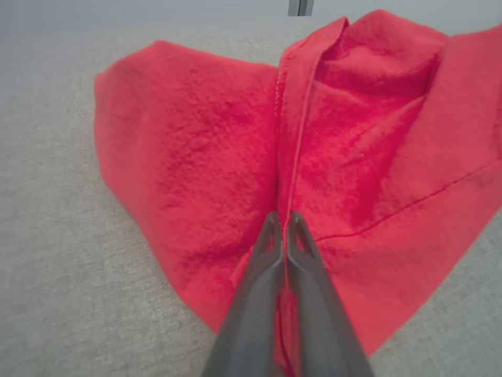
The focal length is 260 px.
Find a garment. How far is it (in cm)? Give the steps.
Pixel: (383, 135)
Edges: (345, 18), (390, 336)
Apparent span = √((390 - 345)² + (336 - 18)²) = 321 px
True span ≈ 15.2 cm
Depth = focal length · true span / apparent span = 260 · 15.2 / 321 = 12.3 cm
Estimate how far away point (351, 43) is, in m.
0.132
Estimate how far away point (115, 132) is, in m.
0.101
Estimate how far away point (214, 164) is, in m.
0.102
